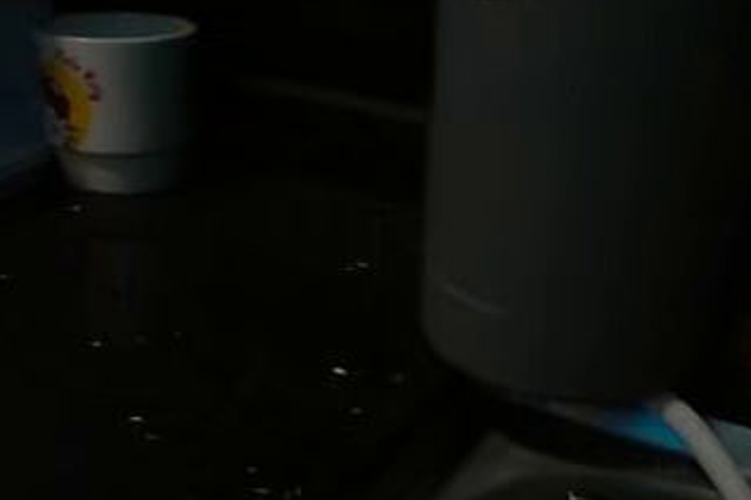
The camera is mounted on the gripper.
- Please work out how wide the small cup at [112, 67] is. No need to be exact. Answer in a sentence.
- From the image, the width of the small cup at [112, 67] is estimated at 7 cm.
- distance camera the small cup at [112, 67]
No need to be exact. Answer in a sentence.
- The camera sees the small cup at [112, 67] at a depth of 47 cm.
